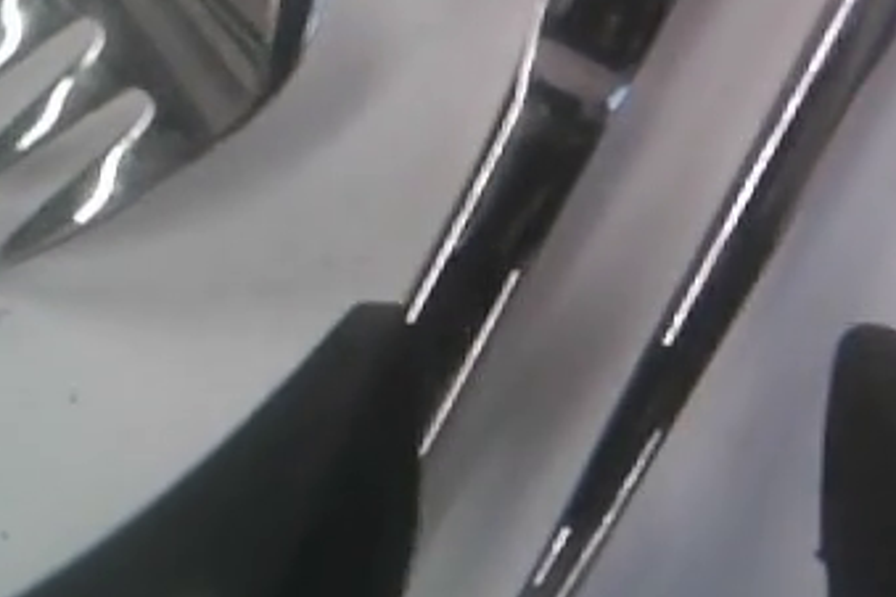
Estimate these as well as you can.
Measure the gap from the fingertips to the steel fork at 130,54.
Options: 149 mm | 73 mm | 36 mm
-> 73 mm
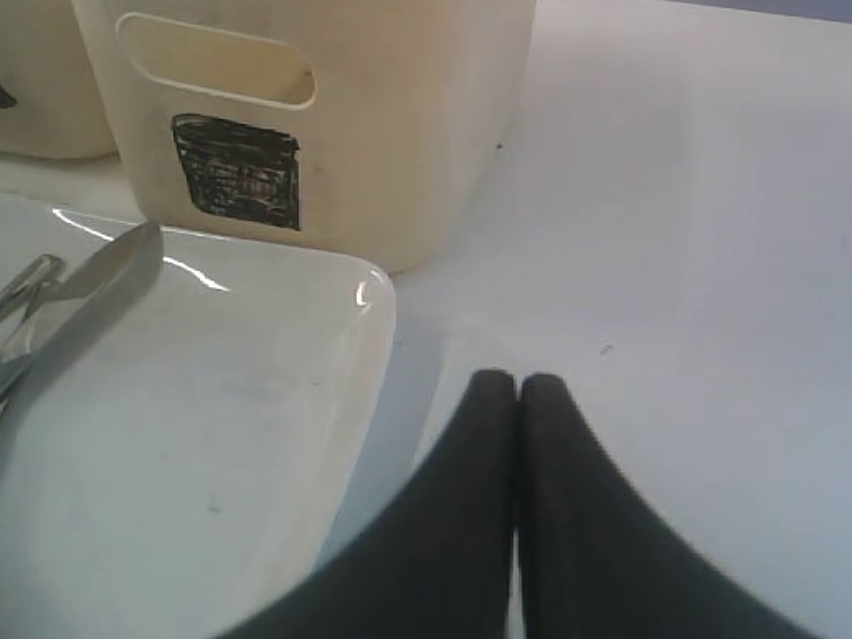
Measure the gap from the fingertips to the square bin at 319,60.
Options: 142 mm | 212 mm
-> 212 mm
